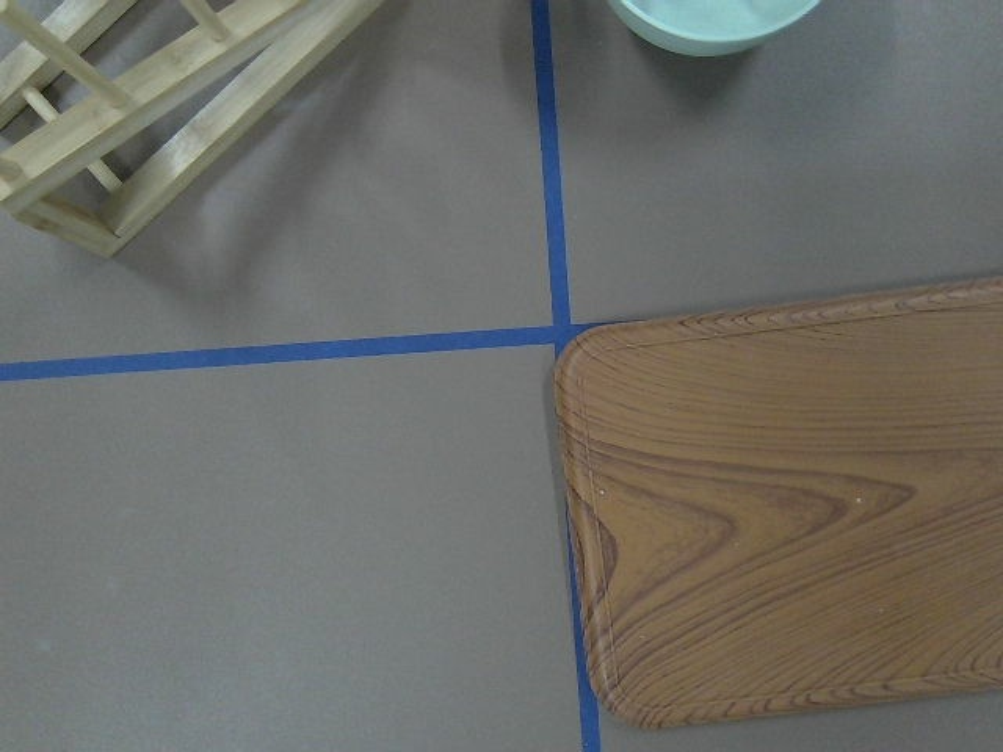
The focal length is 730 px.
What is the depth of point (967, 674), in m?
0.38
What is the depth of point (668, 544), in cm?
39.0
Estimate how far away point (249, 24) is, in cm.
35.6
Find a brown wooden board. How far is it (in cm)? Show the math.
Position in the image: (785, 470)
Endpoints: (775, 309), (823, 707)
Apparent size = sqrt((823 - 775)**2 + (707 - 309)**2) = 401 px
True size ~ 21.2 cm
Distance = focal length * true size / apparent size = 730 * 21.2 / 401 = 38.6 cm
